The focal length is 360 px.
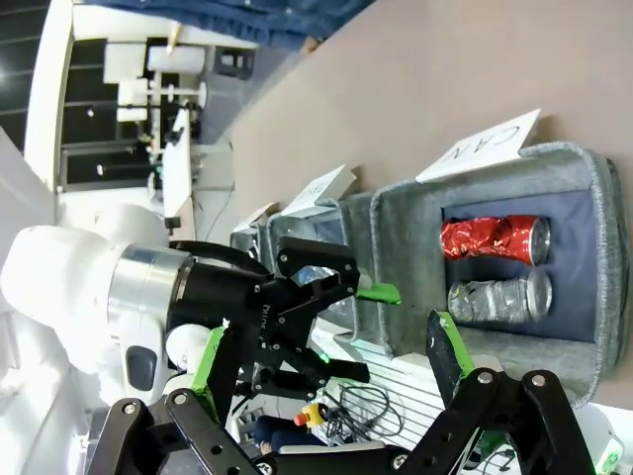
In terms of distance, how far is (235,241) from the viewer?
1.054 m

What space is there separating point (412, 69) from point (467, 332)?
0.381 meters

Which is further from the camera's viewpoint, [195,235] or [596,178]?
[195,235]

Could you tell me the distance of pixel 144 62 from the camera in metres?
4.169

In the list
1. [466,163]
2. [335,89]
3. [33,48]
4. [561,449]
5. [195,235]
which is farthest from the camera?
[33,48]

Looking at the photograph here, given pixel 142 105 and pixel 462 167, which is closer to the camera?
pixel 462 167

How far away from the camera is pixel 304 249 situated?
277 mm

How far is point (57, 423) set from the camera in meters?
2.949

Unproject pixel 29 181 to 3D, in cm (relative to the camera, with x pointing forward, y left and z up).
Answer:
(352.7, 368.8, 80.6)

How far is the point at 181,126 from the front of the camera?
6.960ft

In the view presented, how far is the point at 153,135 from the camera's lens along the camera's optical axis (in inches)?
177.16

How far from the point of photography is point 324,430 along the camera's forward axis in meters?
1.086

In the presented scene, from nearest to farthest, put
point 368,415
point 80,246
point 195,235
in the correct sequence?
point 80,246
point 368,415
point 195,235

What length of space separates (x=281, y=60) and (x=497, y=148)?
299.1 cm

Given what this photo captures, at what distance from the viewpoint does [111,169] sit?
16.328 ft

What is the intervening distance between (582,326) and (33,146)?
5.716 meters

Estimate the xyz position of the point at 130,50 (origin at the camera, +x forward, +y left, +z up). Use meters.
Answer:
(4.035, 2.592, 2.688)

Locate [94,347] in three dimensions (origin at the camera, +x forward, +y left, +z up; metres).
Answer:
(0.248, 0.182, -0.084)

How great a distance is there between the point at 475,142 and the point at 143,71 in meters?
5.168

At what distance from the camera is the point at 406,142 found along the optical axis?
0.515 m

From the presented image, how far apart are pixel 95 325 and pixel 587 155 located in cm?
40.0

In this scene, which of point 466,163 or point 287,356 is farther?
point 466,163

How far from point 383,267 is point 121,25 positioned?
524.4 centimetres
